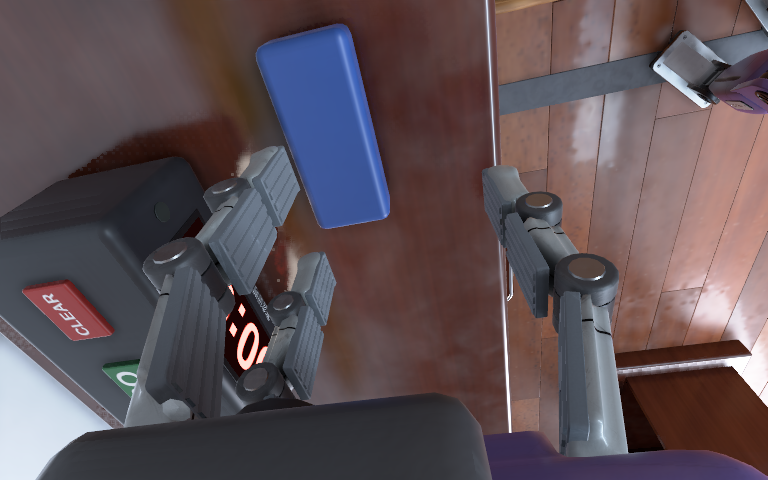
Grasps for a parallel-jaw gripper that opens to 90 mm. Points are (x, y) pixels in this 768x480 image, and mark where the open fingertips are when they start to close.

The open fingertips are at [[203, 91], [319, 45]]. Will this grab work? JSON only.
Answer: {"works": false, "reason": "finger_hits_object"}

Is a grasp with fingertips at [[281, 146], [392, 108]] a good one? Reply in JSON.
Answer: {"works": true}

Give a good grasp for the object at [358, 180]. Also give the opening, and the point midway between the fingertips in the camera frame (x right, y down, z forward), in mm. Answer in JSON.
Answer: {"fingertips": [[280, 140], [392, 117]], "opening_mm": 70, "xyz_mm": [-29, -67, 230]}

